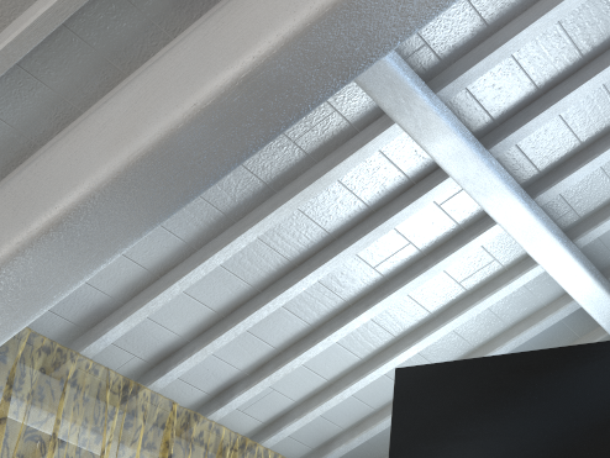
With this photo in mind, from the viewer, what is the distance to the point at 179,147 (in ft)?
10.5

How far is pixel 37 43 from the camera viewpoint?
3422mm

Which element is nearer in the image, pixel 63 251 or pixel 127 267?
pixel 63 251

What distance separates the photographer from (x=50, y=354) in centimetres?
1051

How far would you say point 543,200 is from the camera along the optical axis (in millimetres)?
4663

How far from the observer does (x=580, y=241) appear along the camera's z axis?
16.2 ft

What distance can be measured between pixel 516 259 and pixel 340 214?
1011mm

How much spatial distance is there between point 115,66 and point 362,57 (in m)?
0.94

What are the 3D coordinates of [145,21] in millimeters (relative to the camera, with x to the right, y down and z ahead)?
(-517, -671, 3545)

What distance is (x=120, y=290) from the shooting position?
175 inches

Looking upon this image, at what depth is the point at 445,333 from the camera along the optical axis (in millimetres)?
5188

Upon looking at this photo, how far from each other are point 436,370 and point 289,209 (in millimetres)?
841

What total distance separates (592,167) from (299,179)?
49.9 inches

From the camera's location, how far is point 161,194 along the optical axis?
3308mm

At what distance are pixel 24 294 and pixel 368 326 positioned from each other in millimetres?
2030

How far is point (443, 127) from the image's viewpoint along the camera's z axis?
12.8ft

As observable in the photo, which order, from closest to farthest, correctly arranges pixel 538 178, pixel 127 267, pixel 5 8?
pixel 5 8
pixel 127 267
pixel 538 178

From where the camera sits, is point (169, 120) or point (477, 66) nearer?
point (169, 120)

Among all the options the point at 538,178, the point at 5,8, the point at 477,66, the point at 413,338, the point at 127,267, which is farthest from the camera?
the point at 413,338

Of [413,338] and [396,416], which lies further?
[413,338]

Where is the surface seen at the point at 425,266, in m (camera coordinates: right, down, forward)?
(0.53, 0.16, 4.80)

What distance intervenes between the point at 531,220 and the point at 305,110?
5.01ft

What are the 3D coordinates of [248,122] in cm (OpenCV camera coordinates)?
(-16, -31, 320)
